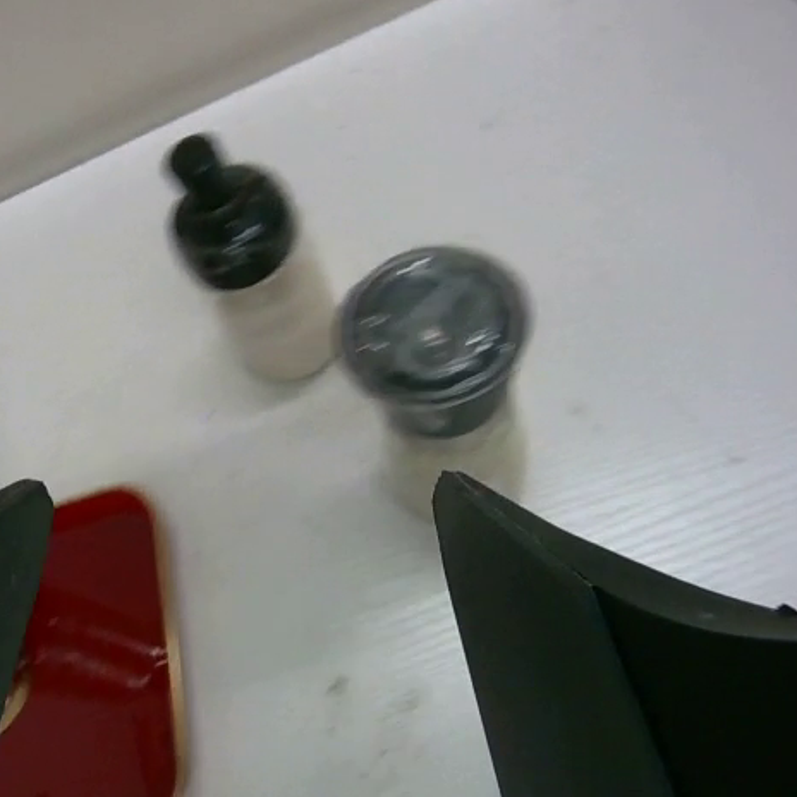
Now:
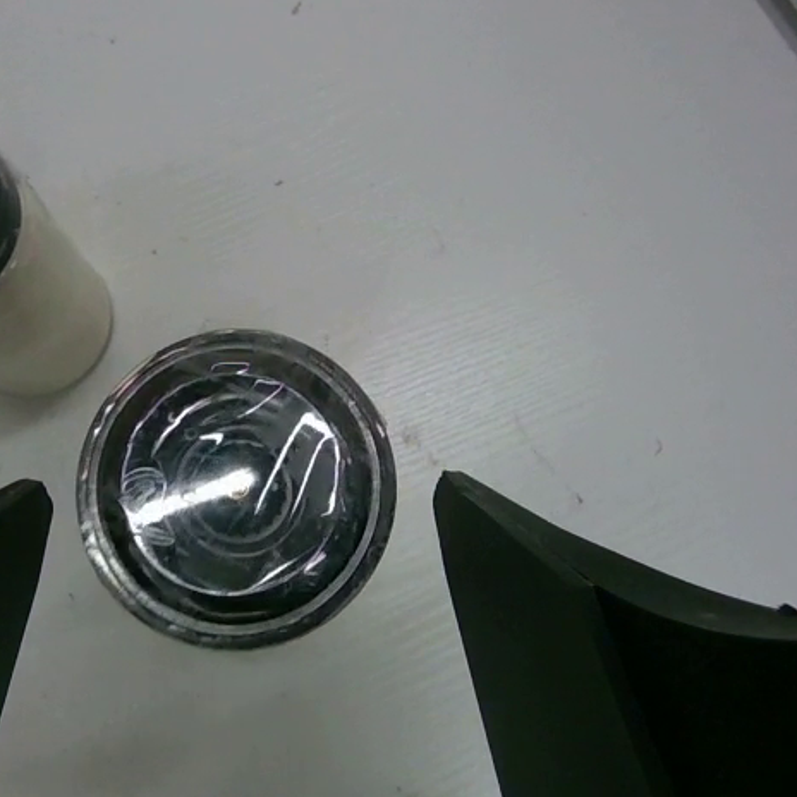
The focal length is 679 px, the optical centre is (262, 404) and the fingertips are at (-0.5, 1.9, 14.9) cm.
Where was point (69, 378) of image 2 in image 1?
[308, 371]
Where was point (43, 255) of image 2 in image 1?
[305, 267]
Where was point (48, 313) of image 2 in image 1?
[303, 309]
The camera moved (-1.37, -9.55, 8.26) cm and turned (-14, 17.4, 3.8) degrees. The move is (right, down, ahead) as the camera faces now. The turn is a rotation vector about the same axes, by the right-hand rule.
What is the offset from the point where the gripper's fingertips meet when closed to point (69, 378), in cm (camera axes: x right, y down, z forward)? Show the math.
In image 1: (308, 371)
Lens distortion: small
Corrected for the turn = (308, 371) rotated by (14, -17.4, -3.8) degrees = (87, 199)
Disparity in y = 199 - 378 = -179 px
Pixels from centre = 199 - 404 = -205 px
Depth = (focal length * move down - pixels from centre * move ahead) / disparity = (679 * (-9.55) - (-205) * 8.26) / (-179) = (-6484.45 - (-1693.3)) / (-179) = -4791.15 / (-179) = 26.8 cm
Right of the camera = (x - centre x) * depth / focal length = (69 - 262) * 26.8 / 679 = -7.6 cm
Down from the camera = (y - centre y) * depth / focal length = (378 - 404) * 26.8 / 679 = -1.0 cm
Offset = (right, down, depth) - fingertips = (-7.6, -1.0, 26.8) - (-0.5, 1.9, 14.9) = (-7.1, -2.9, 11.9) cm
Would the fingertips close on that exact spot? no
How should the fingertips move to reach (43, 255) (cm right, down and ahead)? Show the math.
In image 1: (305, 267)
Lens distortion: small
Corrected for the turn = (305, 267) rotated by (14, -17.4, -3.8) degrees = (73, 77)
Disparity in y = 77 - 255 = -178 px
Pixels from centre = 77 - 404 = -327 px
Depth = (focal length * move down - pixels from centre * move ahead) / disparity = (679 * (-9.55) - (-327) * 8.26) / (-178) = (-6484.45 - (-2701.02)) / (-178) = -3783.43 / (-178) = 21.3 cm
Right of the camera = (x - centre x) * depth / focal length = (43 - 262) * 21.3 / 679 = -6.9 cm
Down from the camera = (y - centre y) * depth / focal length = (255 - 404) * 21.3 / 679 = -4.7 cm
Offset = (right, down, depth) - fingertips = (-6.9, -4.7, 21.3) - (-0.5, 1.9, 14.9) = (-6.4, -6.6, 6.4) cm
Would the fingertips close on that exact spot? no
